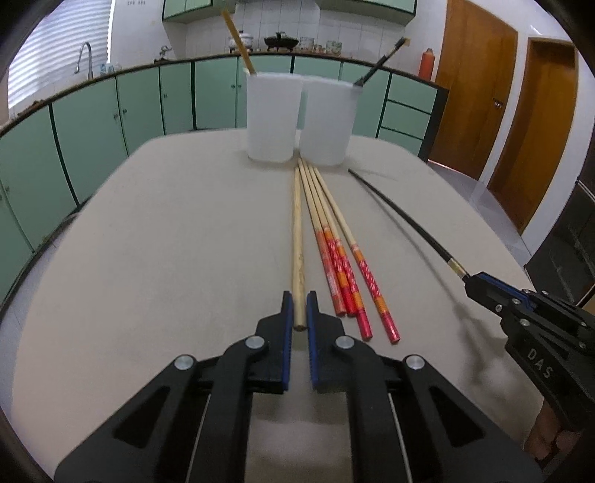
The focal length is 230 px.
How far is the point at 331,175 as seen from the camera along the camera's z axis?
0.959 feet

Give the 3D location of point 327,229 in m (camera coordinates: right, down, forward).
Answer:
(0.025, -0.012, 0.203)

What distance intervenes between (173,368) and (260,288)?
96mm

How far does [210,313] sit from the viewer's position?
0.449 ft

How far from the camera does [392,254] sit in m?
0.194

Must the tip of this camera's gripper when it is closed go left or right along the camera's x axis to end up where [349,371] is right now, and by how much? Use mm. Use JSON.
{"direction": "right", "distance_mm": 18}

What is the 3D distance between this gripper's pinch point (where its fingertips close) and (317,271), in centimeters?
4.6

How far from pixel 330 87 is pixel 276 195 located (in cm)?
15.3

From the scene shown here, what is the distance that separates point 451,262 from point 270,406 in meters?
0.172

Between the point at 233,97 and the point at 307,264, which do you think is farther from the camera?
the point at 233,97

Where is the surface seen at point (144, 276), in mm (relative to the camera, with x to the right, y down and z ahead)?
(-122, 26, 149)

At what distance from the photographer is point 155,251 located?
0.169 metres

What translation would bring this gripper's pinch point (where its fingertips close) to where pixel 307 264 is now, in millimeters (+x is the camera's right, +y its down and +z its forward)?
(7, -19, 46)

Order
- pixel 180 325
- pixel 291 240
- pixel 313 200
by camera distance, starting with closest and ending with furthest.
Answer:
pixel 180 325 → pixel 291 240 → pixel 313 200

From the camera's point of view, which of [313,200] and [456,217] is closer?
[313,200]

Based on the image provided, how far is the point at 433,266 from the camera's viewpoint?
0.188 metres

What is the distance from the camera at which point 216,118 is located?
1.800 m

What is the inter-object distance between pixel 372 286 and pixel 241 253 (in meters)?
0.105

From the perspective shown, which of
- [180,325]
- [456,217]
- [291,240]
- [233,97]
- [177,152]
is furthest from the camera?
[233,97]

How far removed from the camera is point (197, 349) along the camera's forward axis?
0.386 ft

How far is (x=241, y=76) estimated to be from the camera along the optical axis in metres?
1.486

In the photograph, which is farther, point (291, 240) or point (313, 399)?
point (291, 240)

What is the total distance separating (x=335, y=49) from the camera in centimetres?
127.2

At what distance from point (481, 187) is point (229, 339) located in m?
2.736

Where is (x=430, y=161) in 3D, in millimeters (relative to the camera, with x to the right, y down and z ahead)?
(1419, -894, 2063)

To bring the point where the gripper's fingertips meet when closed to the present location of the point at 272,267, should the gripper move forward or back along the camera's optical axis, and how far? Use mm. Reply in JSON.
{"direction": "forward", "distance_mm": 41}

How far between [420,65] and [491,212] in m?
1.436
